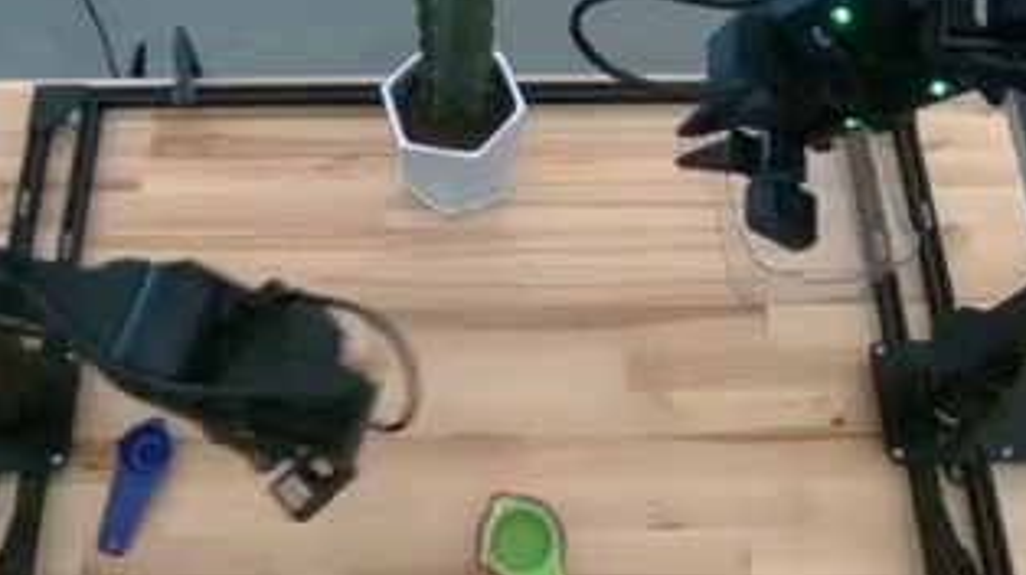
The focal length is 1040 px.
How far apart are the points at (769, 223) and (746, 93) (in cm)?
8.1
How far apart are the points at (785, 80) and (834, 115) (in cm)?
4.1
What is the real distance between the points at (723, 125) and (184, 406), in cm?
41.2
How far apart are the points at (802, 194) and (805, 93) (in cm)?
6.4
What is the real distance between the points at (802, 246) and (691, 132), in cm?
13.3
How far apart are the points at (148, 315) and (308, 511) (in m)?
0.206
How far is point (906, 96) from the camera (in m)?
0.601
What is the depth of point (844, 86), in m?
0.618
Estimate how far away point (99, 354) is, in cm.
55.8
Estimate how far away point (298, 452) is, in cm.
70.3
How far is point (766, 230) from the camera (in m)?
0.633
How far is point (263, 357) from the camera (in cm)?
60.2
